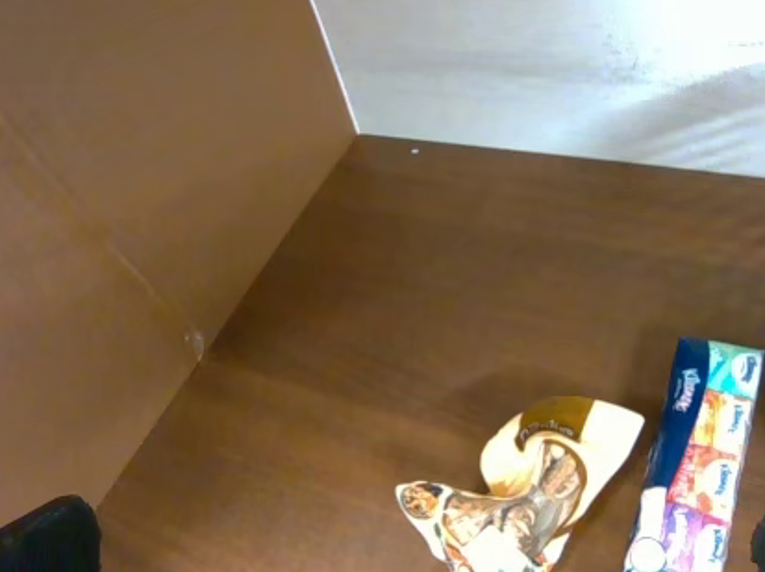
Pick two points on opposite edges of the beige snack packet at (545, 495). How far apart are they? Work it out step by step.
True size ≈ 19.8 cm
Opposite edges: (447, 565), (639, 429)
Size in pixels = sqrt((639 - 447)^2 + (565 - 429)^2) = 235 px
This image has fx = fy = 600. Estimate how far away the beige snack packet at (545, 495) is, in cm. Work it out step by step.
Depth = focal length * true size / size in pixels = 600 * 19.8 / 235 = 50.6 cm
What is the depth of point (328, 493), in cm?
58.4
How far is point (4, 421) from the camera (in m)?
0.510
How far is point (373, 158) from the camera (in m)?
0.886
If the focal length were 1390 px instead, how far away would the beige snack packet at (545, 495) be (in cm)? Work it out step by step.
Depth = focal length * true size / size in pixels = 1390 * 19.8 / 235 = 117.1 cm
